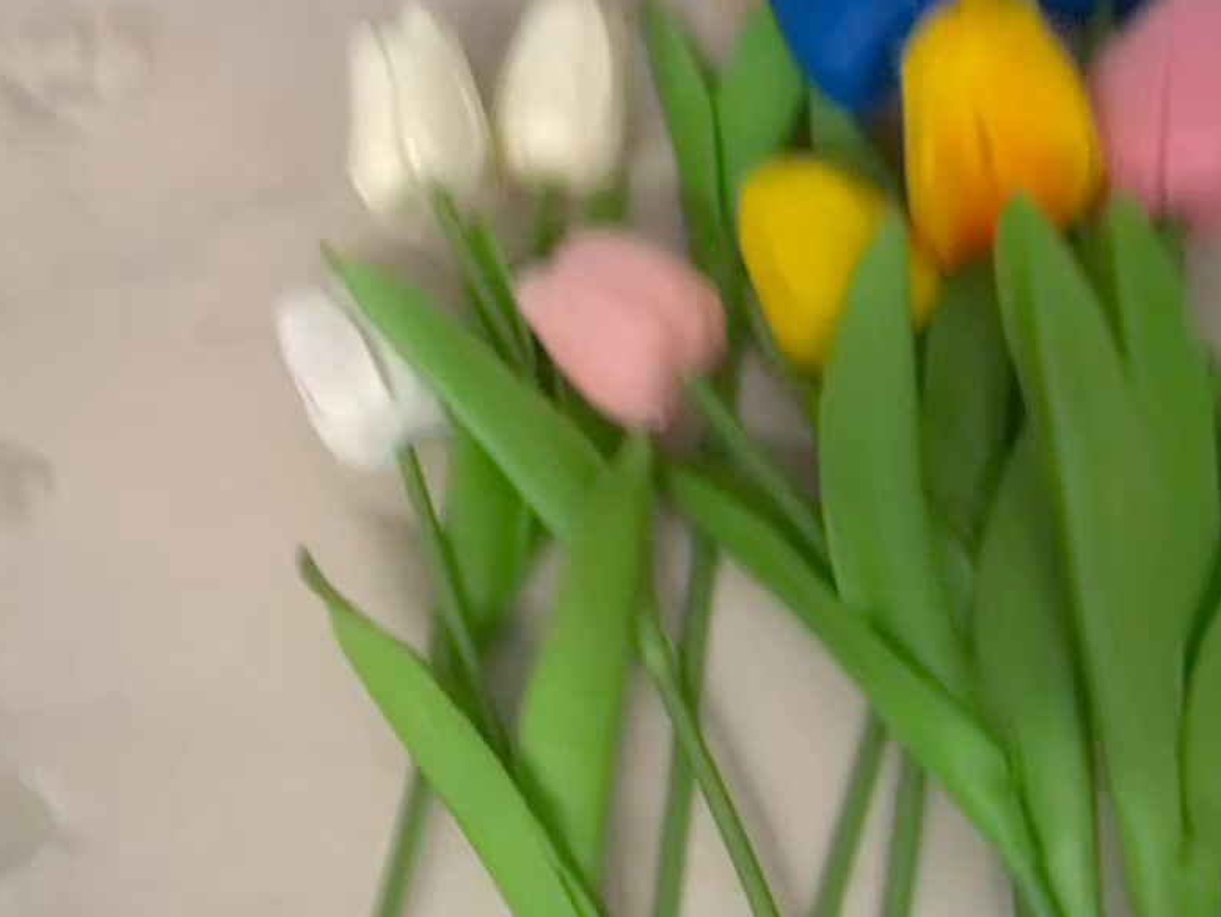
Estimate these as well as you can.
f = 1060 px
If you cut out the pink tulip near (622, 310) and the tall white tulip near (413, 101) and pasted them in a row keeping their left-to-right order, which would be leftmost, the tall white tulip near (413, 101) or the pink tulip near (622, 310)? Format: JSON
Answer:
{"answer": "the tall white tulip"}
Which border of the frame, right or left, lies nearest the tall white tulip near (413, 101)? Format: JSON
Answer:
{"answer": "left"}
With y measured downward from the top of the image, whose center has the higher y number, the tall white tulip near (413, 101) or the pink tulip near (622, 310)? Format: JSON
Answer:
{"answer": "the pink tulip"}
